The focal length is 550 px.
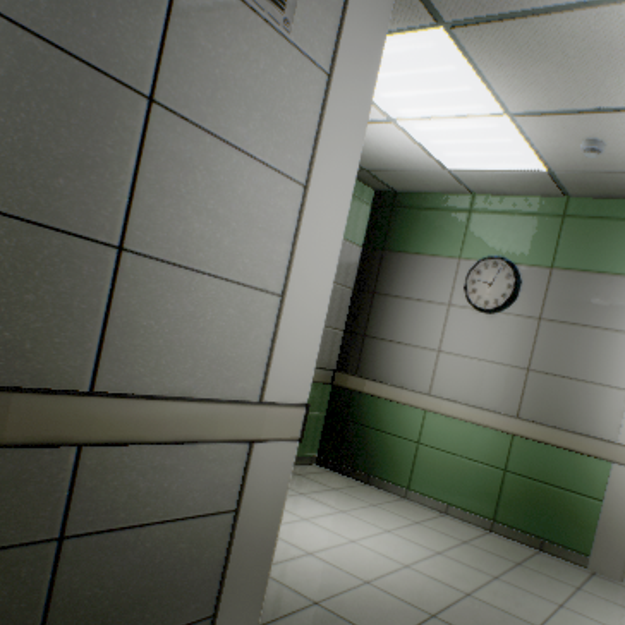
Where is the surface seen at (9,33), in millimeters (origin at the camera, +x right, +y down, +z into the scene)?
(-760, -707, 1677)

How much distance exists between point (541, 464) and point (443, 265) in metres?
2.30

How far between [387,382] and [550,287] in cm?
202

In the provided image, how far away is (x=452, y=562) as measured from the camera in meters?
3.94

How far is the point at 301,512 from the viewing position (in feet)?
15.0

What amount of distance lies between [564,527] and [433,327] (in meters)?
2.38

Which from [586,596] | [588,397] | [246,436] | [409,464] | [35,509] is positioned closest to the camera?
[35,509]

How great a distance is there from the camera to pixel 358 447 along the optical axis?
20.0 ft

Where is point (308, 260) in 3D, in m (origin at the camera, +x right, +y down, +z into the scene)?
(0.00, -0.22, 2.55)

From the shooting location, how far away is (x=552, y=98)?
11.4 feet

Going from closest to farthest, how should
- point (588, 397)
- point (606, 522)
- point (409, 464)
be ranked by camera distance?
point (606, 522)
point (588, 397)
point (409, 464)

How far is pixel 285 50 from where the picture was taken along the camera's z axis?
2.35 meters

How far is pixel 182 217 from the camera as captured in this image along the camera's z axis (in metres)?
2.10

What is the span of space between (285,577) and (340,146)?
247cm

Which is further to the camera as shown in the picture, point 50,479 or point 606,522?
point 606,522

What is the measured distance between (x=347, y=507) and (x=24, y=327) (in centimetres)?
379

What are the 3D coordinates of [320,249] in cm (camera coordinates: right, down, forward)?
(6, -28, 260)

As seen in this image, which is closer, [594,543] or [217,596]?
[217,596]

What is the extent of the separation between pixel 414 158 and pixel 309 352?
319 centimetres

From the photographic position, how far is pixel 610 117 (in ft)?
11.4

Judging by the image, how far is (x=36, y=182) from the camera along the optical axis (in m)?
1.76

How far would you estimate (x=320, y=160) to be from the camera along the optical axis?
99.6 inches

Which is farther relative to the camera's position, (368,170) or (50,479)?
(368,170)
